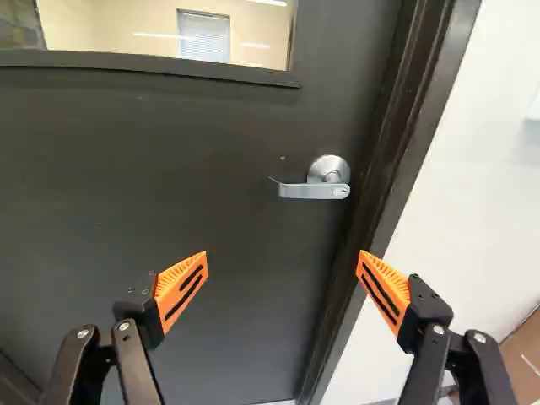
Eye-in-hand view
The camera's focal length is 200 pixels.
The camera is separated from pixel (321, 106) by 13 inches.
The distance from pixel (460, 39) to pixel (496, 304) is 28 inches.
Depth-wise, of pixel (460, 39) and pixel (496, 304), the nearer is pixel (460, 39).
The camera sees pixel (69, 226) at a depth of 14 inches.
Of pixel (104, 215) and pixel (190, 384), the more distant from the viewpoint is pixel (190, 384).
The distance from the camera to pixel (80, 120) is 12 inches.
